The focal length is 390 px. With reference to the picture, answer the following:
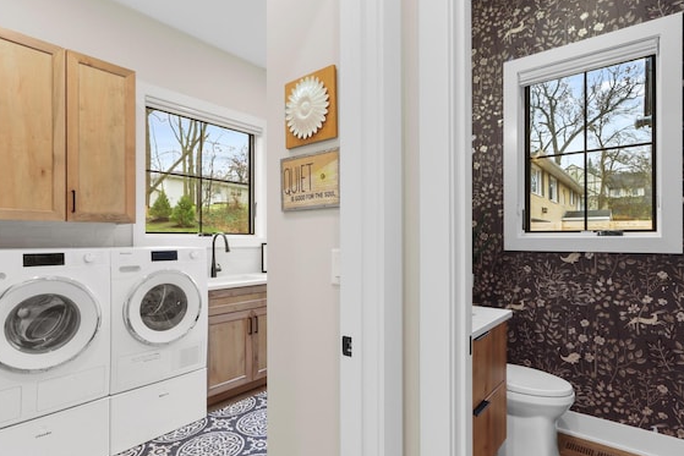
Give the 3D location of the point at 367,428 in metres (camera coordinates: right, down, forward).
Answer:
(0.07, 0.51, 0.99)

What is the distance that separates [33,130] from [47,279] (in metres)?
0.79

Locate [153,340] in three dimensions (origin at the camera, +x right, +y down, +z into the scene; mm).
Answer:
(-1117, 670, 2375)

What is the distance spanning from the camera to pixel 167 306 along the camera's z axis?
2.56m

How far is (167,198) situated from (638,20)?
3.37 m

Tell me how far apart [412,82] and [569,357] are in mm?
2068

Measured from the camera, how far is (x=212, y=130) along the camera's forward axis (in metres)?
3.56

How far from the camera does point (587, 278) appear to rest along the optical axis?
2.25m

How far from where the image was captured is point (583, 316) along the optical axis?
226 cm

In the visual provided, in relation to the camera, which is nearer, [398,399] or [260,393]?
[398,399]

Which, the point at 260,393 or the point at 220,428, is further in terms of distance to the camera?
the point at 260,393

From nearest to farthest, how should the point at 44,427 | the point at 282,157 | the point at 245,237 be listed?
the point at 282,157 → the point at 44,427 → the point at 245,237

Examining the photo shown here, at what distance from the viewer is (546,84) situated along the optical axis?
2.53 meters

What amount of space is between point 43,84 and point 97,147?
39 centimetres

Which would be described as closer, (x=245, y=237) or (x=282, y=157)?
(x=282, y=157)

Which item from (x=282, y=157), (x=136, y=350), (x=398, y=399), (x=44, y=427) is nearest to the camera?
(x=398, y=399)

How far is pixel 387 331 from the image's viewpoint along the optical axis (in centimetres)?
98

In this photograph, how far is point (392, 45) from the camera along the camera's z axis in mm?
1010

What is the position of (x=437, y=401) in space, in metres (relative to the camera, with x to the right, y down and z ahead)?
(0.25, 0.44, 1.00)

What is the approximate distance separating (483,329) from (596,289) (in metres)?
1.09

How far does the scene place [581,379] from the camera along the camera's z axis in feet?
7.41

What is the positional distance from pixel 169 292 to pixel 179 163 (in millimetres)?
1263

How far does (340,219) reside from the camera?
1.05 m
